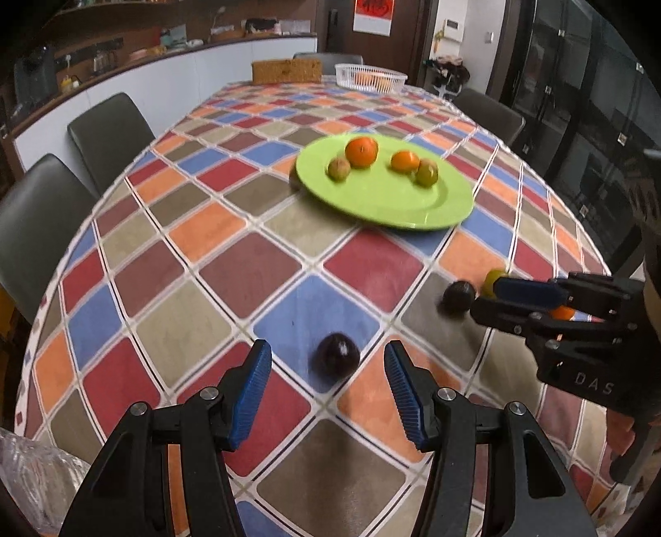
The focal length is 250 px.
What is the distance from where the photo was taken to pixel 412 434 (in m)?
0.072

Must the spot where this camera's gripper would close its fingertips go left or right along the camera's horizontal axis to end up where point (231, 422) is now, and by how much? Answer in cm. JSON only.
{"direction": "left", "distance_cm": 3.0}

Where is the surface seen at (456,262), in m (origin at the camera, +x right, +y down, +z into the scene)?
(0.124, -0.018, 0.223)

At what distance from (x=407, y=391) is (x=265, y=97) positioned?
0.767 m

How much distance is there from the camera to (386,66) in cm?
168.9

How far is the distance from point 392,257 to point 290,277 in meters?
0.091

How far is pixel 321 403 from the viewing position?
0.479 feet

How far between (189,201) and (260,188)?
0.088 meters

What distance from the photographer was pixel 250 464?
11.9 centimetres

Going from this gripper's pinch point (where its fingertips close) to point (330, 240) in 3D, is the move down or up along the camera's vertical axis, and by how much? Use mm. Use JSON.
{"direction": "up", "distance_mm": 72}

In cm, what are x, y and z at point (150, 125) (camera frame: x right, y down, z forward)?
(-90.8, -79.8, 88.0)

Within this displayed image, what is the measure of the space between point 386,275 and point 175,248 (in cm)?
19.9

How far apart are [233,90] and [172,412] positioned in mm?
967

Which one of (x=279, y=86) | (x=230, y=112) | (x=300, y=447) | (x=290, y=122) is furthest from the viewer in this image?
(x=279, y=86)

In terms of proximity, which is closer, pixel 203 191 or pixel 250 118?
pixel 203 191

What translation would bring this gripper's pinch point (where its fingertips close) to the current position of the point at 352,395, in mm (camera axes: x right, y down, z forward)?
(16, 38, 19)

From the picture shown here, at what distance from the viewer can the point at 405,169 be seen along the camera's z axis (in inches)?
11.57

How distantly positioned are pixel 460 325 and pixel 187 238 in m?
0.260

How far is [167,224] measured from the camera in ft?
0.768

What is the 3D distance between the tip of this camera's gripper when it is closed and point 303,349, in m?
0.041

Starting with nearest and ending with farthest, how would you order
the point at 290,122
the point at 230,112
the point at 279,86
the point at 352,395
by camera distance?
the point at 352,395 < the point at 290,122 < the point at 230,112 < the point at 279,86

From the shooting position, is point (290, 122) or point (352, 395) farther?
point (290, 122)

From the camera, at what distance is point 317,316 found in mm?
183

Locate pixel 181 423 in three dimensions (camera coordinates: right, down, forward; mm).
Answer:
(-45, 44, 60)

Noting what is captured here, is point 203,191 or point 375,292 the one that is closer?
point 375,292

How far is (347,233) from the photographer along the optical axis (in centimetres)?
23.5

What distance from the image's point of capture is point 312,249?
22.0cm
